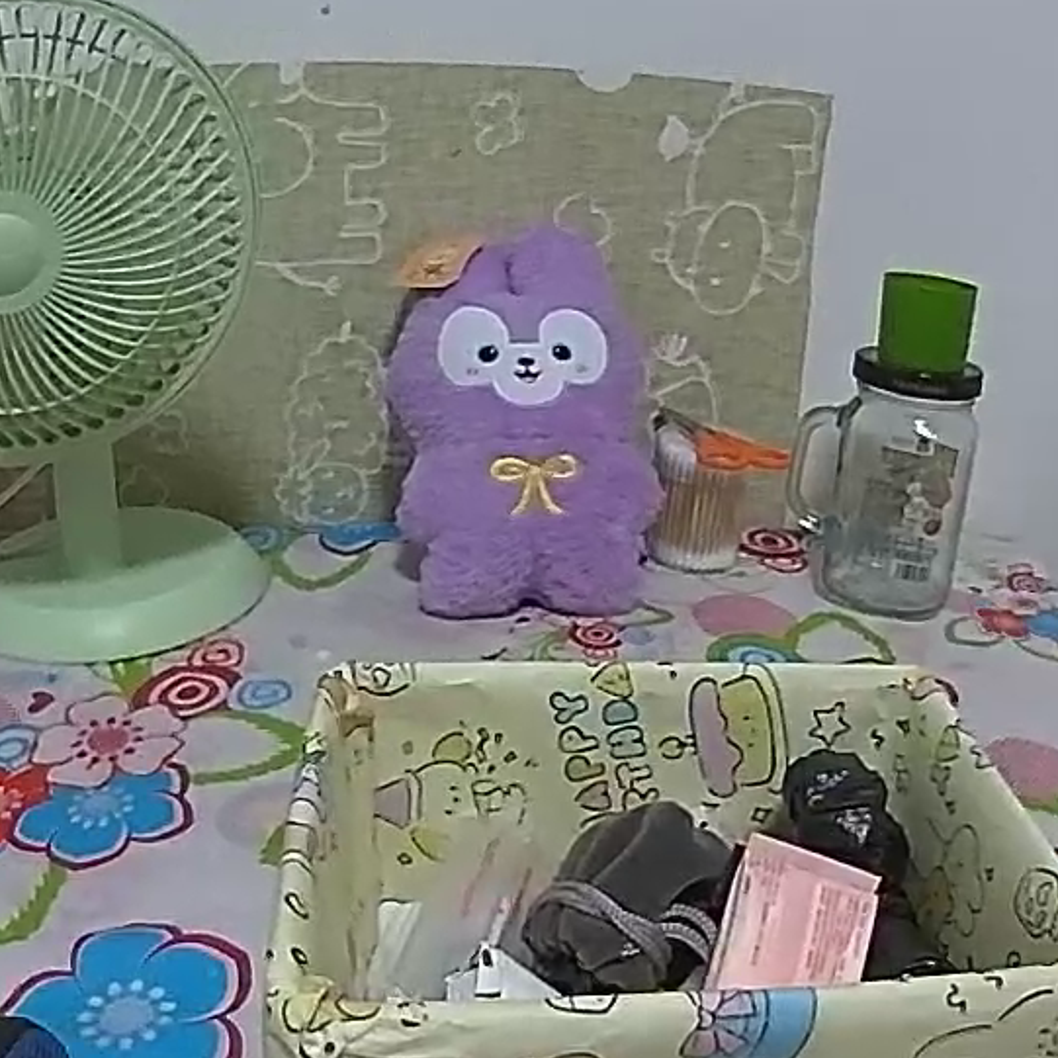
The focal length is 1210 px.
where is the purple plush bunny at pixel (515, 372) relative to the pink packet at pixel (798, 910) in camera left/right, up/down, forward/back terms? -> left 3.4 inches / up 8.8 inches / forward 12.4 inches
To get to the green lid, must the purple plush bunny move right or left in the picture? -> right
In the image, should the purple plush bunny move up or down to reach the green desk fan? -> up
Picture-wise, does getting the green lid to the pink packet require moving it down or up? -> down
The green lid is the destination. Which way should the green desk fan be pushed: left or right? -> right
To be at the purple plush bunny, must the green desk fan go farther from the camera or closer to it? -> farther
